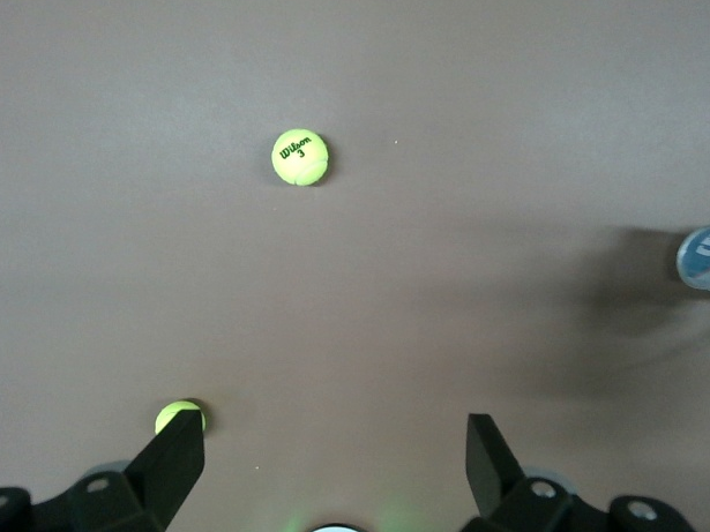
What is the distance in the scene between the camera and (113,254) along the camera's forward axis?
636 mm

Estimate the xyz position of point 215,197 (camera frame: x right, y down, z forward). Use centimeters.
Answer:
(-19.0, -9.3, 61.2)

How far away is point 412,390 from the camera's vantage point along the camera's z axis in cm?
65.7

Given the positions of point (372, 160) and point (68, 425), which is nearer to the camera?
point (372, 160)

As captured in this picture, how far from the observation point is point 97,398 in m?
0.686

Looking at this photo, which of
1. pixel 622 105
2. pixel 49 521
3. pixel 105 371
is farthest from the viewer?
pixel 105 371

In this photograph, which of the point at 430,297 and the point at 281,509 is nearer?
the point at 430,297

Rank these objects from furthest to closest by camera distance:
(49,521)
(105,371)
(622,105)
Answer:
(105,371) > (622,105) > (49,521)

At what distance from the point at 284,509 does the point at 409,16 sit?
29.18 inches

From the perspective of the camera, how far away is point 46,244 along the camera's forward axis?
2.093ft

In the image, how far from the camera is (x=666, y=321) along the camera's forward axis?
619 mm

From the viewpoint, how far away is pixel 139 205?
0.620 metres

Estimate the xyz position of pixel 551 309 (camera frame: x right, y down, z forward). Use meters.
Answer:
(0.276, 0.062, 0.622)

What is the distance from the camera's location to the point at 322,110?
58.1 cm

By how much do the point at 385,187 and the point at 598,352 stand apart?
0.387 meters

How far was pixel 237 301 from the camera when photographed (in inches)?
25.28

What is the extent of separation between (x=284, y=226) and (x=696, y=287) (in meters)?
0.578

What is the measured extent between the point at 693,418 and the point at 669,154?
1.283 feet

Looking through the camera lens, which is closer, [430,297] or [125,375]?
[430,297]

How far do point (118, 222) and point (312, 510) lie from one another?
0.530 metres

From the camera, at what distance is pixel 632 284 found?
2.001ft

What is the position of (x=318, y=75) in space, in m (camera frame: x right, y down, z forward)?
(-0.047, -0.243, 0.572)

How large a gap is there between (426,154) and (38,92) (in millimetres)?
517
